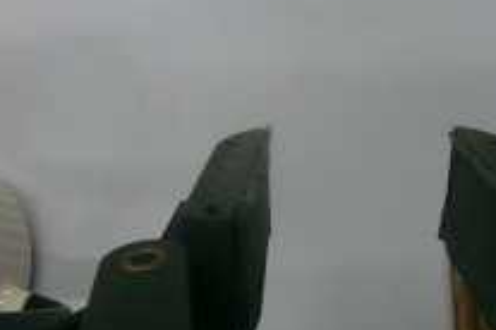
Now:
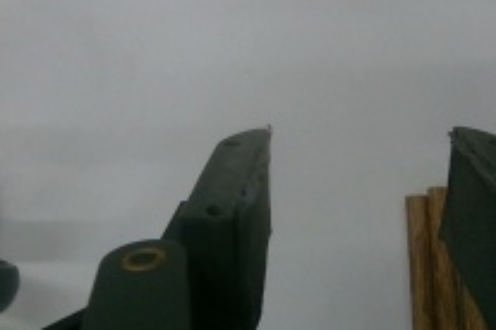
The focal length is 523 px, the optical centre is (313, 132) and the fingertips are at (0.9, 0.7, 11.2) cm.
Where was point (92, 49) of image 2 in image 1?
[132, 84]
